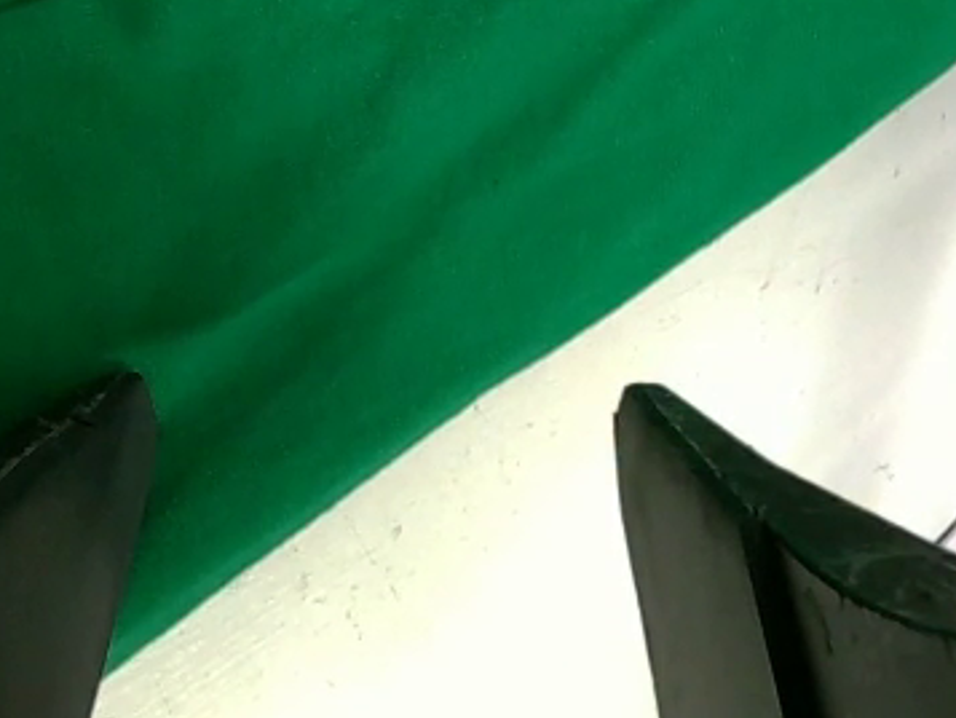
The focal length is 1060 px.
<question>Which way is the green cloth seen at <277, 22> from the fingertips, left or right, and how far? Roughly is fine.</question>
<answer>left 13 millimeters</answer>
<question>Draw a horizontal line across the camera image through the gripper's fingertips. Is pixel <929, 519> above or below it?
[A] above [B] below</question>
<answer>B</answer>
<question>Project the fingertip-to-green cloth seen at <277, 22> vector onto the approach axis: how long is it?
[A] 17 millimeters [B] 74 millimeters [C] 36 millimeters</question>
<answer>C</answer>
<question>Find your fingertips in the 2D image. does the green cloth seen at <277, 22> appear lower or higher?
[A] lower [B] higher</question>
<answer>B</answer>
